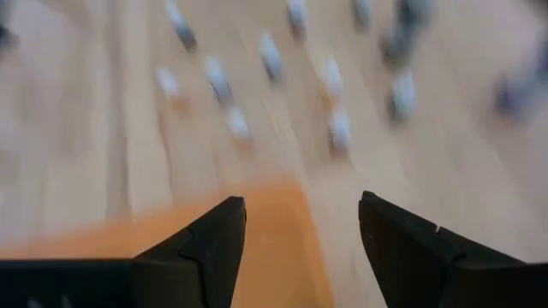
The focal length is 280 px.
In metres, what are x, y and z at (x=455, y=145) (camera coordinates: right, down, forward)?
(0.182, -0.010, 0.278)

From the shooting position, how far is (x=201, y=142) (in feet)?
0.994

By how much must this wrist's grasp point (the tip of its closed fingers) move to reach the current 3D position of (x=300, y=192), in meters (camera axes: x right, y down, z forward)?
(0.014, 0.018, 0.161)

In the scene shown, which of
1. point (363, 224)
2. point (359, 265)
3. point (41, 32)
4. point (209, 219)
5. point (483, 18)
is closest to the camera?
point (209, 219)

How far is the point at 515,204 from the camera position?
0.248 metres

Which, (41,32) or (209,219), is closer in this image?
(209,219)

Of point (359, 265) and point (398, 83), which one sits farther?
point (398, 83)

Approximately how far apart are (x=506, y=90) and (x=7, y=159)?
56.8 cm

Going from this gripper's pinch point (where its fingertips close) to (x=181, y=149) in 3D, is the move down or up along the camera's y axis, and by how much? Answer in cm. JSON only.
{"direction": "up", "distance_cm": 2.5}

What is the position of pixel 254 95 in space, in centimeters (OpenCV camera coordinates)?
(-2.4, -7.0, 32.4)

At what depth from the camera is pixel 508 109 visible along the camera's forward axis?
0.954ft

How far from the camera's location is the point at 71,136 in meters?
0.318

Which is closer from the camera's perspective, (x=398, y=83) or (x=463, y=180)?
(x=463, y=180)

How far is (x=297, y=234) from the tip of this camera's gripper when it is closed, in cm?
15.5

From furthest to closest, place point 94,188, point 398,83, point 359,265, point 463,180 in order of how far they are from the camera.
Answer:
point 398,83
point 94,188
point 463,180
point 359,265

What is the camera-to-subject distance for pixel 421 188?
0.262 m

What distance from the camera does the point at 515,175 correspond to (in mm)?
260

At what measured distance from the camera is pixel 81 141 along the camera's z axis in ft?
1.030

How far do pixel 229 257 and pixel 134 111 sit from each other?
0.305 metres

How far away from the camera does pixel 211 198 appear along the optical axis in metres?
0.273

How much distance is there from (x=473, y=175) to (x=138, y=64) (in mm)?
409

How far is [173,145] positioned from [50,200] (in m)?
0.136

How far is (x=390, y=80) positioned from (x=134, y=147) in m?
0.300

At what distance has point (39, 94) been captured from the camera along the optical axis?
35.6 centimetres

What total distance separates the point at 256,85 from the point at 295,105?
56 mm

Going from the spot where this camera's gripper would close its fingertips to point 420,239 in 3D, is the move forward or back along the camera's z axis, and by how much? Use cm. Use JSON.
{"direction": "back", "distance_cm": 4.1}

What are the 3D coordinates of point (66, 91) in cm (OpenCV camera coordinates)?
(-27.1, -8.3, 35.4)
